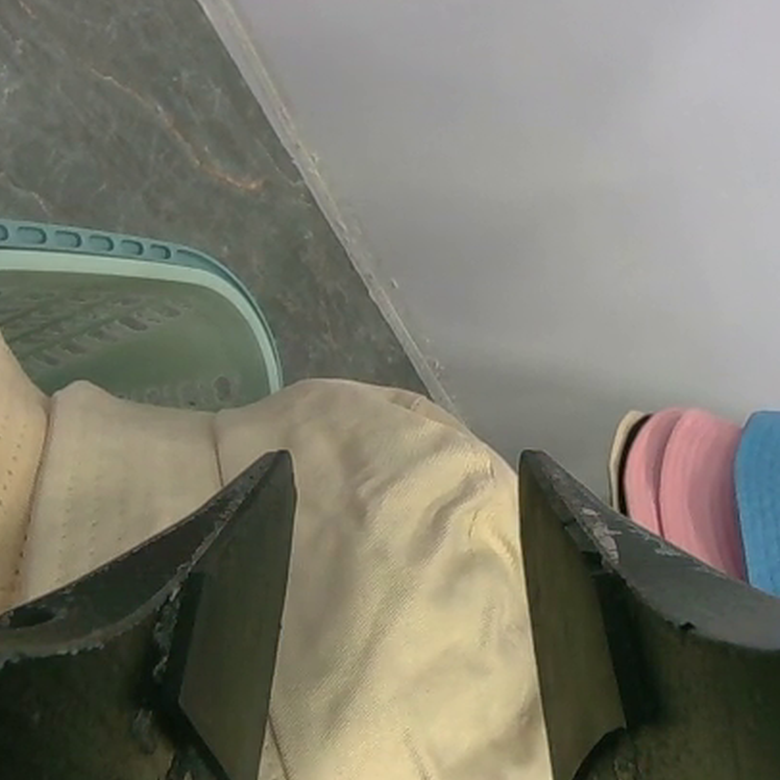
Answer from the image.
The side of the image the pink hat at column 700, row 517 must move toward to reach the beige hat at column 406, row 727 is the left.
the beige hat at column 406, row 727 is the destination; in depth from the camera, the pink hat at column 700, row 517 goes closer
